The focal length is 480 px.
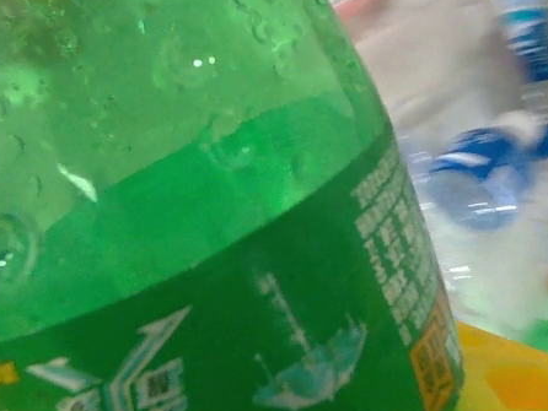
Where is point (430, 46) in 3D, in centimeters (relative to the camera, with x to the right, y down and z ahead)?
(13.5, -13.8, 41.3)

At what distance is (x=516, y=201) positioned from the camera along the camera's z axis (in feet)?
1.090

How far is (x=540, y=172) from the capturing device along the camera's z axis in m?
0.417

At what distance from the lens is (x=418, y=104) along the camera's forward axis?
1.299 ft

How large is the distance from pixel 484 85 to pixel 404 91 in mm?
81

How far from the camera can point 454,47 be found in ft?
1.375

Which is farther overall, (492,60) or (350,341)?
(492,60)

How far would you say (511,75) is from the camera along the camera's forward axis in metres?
0.376

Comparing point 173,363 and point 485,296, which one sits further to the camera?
point 485,296

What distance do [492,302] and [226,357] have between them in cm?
37.7

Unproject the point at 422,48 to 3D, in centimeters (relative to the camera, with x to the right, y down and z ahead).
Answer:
(12.7, -13.4, 41.0)

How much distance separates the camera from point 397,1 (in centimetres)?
41.3

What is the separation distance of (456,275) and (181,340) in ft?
1.181

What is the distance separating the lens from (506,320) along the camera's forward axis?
0.376 m

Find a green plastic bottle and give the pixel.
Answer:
(176, 180)

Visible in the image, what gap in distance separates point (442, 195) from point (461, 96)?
0.106 metres

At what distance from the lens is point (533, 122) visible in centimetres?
37.0
